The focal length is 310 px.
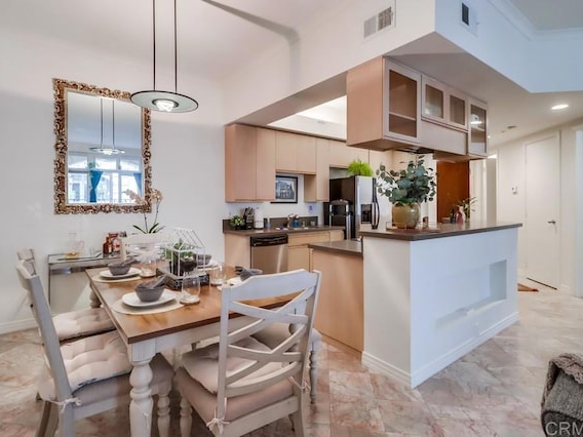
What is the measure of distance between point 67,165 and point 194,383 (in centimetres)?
289

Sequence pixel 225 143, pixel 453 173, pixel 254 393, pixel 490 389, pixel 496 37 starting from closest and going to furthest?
pixel 254 393 < pixel 490 389 < pixel 496 37 < pixel 225 143 < pixel 453 173

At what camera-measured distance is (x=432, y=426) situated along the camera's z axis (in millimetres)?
1772

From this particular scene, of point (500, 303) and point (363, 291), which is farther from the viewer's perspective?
point (500, 303)

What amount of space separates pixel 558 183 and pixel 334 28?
13.6 feet

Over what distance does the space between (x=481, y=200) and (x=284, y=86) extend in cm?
502

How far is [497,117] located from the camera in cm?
411

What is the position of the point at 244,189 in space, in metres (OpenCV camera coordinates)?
(-0.63, -0.39, 4.13)

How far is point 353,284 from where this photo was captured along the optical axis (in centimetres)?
258

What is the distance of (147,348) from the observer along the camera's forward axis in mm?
1215

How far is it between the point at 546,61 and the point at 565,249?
2.68 m

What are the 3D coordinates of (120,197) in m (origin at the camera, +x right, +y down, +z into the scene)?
(-1.94, -0.24, 3.46)

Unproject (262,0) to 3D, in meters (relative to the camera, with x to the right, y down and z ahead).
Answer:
(-0.24, -1.74, 2.47)

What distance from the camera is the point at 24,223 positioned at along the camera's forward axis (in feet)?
9.73

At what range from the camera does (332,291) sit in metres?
2.78

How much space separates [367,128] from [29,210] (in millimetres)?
3287

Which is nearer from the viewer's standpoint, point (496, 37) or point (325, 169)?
point (496, 37)

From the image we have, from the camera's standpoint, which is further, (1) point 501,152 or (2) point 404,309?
(1) point 501,152

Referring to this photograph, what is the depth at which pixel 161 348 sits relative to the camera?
4.12 ft

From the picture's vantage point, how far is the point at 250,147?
164 inches

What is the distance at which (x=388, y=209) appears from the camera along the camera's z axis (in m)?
5.60

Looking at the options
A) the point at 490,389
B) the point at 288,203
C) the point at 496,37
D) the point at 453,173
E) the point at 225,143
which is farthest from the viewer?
the point at 453,173

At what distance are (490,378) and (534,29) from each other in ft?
10.8
